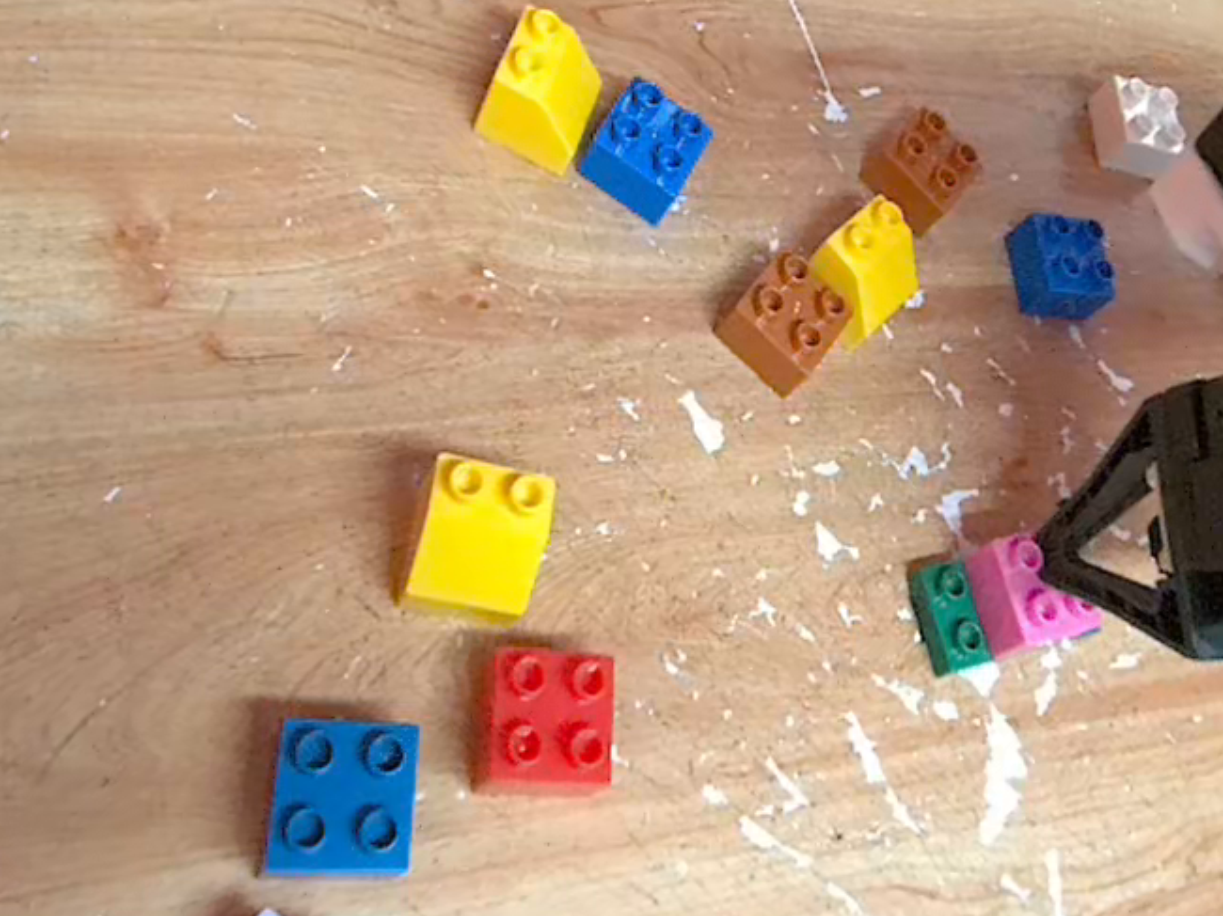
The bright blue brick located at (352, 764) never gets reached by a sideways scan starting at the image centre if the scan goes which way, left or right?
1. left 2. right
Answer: 2.
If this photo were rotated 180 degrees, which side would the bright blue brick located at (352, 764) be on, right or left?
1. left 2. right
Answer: 2.
